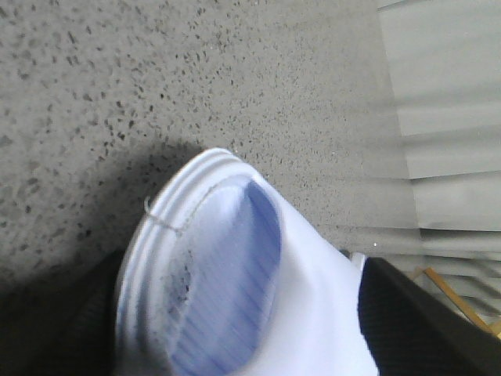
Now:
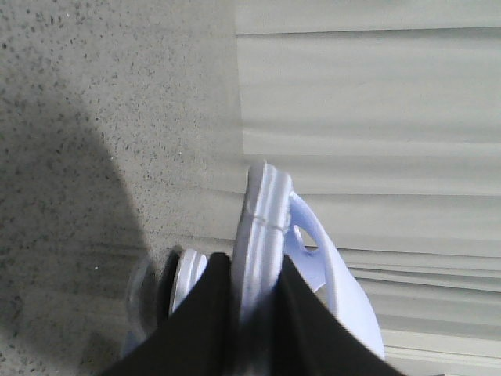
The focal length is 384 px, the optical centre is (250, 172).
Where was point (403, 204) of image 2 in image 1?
out of view
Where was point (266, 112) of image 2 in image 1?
[423, 85]
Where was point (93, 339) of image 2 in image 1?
hidden
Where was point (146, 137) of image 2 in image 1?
[298, 146]
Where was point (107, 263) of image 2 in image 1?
hidden
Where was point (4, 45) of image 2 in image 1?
[162, 96]
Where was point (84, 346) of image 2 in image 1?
hidden
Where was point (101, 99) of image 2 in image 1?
[251, 120]
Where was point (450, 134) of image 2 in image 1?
out of view
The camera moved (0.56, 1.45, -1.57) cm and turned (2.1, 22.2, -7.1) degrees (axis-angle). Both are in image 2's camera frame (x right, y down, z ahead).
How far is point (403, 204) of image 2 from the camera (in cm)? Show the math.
In image 1: out of view, so can't triangulate
Depth by eye: about 86.5 cm
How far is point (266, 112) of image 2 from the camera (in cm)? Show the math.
In image 1: (423, 85)
Lens distortion: small
Corrected for the turn = (423, 85) rotated by (-2.1, -22.2, 7.1) degrees = (271, 118)
Disparity in y = 118 - 112 = 6 px, too small to triangulate
Depth by eye: about 72.1 cm
